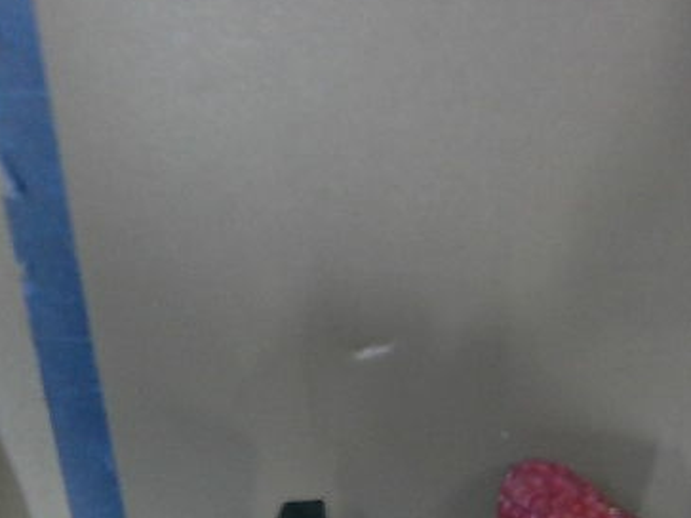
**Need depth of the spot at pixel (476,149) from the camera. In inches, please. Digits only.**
5.2

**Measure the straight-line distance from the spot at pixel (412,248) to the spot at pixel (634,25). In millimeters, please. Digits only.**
45

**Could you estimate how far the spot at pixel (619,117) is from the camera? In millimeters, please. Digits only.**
127

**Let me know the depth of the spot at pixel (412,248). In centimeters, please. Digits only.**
13.7

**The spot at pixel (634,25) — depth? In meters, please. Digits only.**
0.123

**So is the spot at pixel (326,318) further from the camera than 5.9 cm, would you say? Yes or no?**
yes

